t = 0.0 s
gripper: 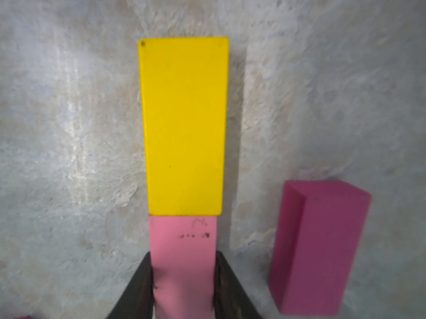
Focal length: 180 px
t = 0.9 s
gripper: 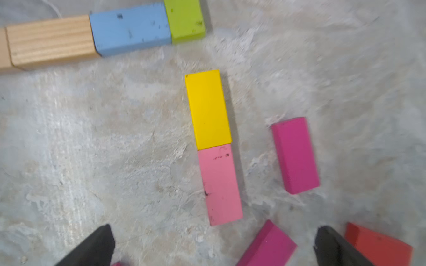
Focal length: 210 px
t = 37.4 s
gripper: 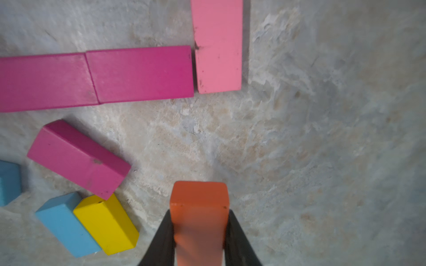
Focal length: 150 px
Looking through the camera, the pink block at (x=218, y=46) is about 0.09m away.
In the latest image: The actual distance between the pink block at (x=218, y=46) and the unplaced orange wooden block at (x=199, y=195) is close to 0.08m.
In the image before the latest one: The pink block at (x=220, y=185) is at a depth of 0.18m.
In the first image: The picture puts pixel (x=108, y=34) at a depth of 0.07m.
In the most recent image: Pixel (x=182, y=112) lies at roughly 0.12m from the camera.
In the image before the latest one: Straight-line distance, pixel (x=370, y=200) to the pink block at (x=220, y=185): 0.16m.
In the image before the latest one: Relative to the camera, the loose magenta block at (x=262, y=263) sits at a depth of 0.18m.
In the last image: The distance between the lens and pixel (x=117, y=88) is 0.10m.
